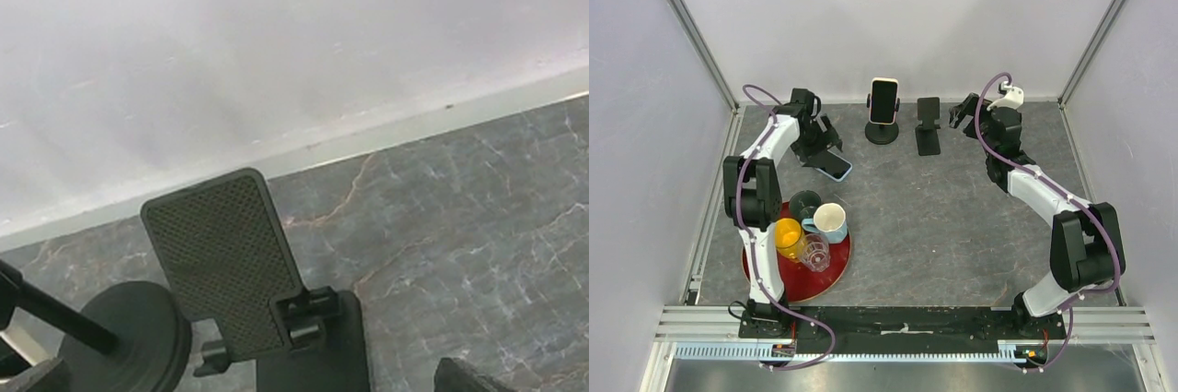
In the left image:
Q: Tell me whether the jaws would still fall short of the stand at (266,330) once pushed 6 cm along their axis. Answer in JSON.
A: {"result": true}
